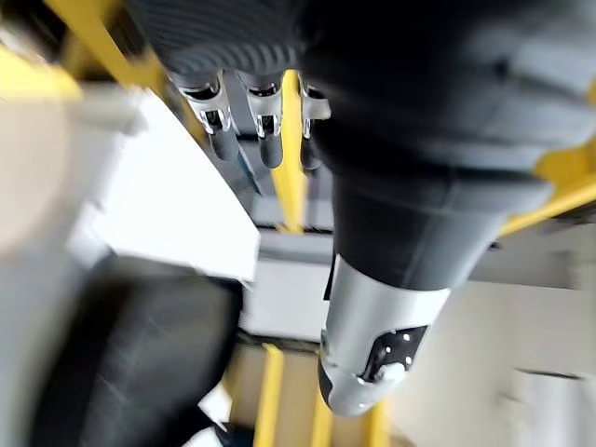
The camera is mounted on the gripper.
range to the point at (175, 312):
14 cm
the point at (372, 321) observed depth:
7 cm
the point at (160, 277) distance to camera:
14 cm
